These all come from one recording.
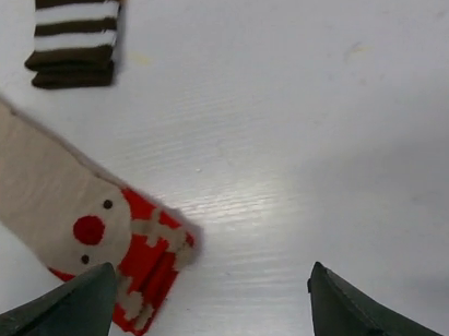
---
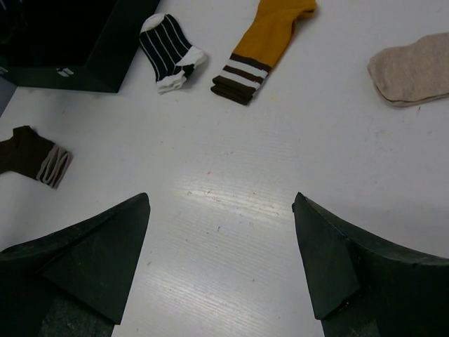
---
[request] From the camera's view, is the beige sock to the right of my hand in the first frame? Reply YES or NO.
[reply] NO
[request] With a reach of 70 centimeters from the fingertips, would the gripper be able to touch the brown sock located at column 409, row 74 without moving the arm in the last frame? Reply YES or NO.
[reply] YES
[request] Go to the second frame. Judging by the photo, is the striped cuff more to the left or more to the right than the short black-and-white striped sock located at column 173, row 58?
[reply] right
